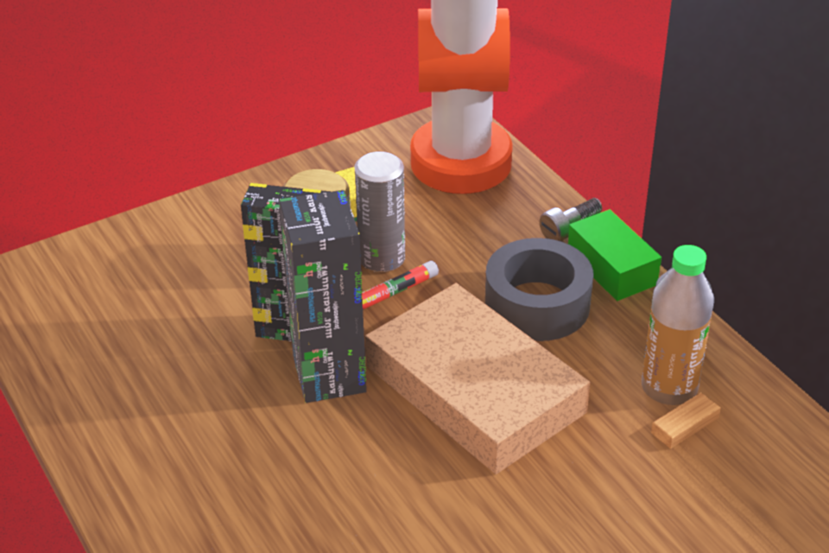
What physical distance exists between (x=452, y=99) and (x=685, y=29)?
49.9 cm

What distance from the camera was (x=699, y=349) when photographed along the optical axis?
1371 millimetres

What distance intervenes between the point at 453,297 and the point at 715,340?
282mm

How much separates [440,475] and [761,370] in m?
0.363

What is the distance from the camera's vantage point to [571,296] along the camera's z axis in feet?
4.815

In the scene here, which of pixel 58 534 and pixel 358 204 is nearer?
pixel 358 204

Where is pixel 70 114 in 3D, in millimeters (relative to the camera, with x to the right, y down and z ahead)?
(-737, -347, 2992)

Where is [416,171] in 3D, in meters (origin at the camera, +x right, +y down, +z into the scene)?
(0.003, -0.127, 1.697)

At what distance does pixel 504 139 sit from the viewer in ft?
5.602

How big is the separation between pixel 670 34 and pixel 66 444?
3.512 ft

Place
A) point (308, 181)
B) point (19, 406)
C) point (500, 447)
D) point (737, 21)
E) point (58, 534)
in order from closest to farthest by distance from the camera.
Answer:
1. point (500, 447)
2. point (19, 406)
3. point (308, 181)
4. point (737, 21)
5. point (58, 534)

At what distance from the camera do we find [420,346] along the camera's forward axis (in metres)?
1.418

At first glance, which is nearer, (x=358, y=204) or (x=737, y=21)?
(x=358, y=204)

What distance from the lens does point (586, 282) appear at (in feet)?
4.872

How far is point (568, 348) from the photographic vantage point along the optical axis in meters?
1.477

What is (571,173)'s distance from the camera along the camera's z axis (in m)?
2.817

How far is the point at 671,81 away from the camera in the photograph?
2.035m
